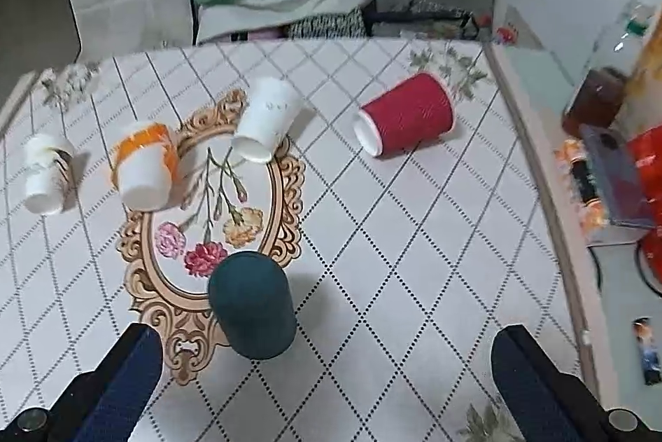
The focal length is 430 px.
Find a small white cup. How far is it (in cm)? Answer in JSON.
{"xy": [276, 104], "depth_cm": 56.2}
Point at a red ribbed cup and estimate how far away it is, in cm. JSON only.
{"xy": [411, 113], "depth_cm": 53.4}
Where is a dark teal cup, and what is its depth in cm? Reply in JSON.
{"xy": [259, 296], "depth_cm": 33.6}
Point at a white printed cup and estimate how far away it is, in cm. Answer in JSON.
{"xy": [143, 157], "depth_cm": 51.0}
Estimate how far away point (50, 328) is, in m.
0.423
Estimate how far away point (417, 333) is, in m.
0.439
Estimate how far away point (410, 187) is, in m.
0.552
